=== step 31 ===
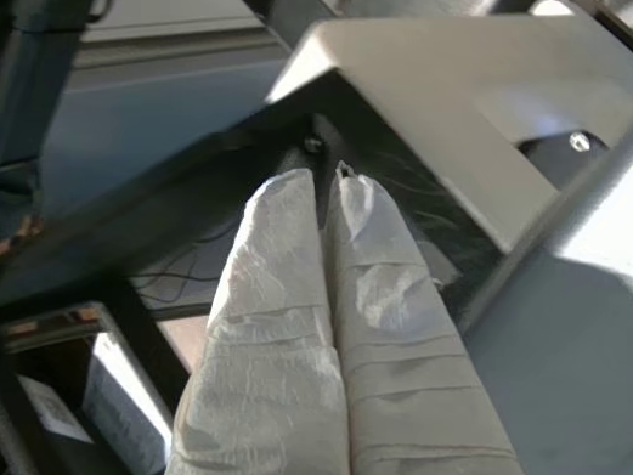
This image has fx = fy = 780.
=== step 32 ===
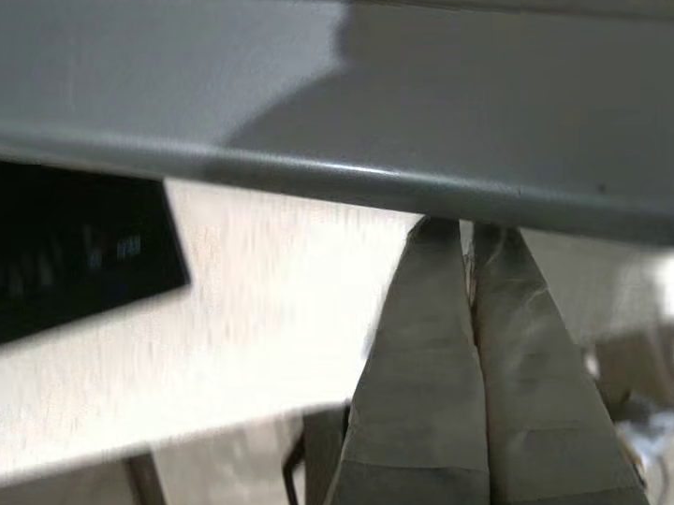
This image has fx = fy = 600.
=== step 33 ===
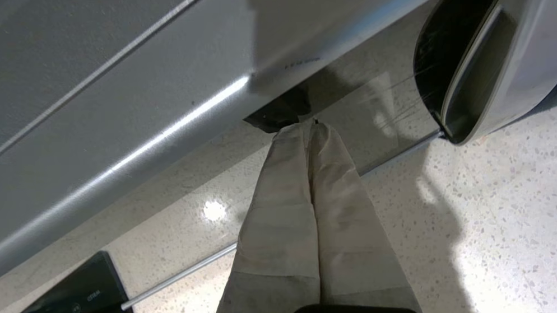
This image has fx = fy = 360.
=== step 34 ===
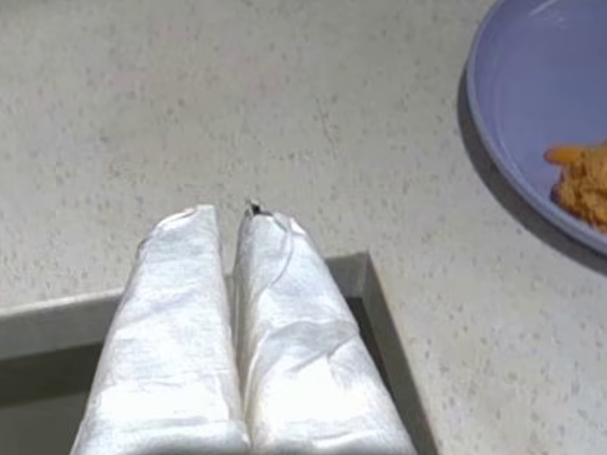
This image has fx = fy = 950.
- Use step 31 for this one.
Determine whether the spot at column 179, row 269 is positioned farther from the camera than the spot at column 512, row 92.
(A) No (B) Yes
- A
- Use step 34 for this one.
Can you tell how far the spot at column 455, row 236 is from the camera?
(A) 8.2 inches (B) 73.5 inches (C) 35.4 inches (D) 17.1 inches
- D
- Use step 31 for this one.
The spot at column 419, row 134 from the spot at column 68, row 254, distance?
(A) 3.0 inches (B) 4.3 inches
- B
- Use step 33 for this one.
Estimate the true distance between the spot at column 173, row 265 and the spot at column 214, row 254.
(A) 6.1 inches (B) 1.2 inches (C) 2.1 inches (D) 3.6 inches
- C
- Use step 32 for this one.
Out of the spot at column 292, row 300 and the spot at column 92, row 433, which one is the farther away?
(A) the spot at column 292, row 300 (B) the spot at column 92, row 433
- B
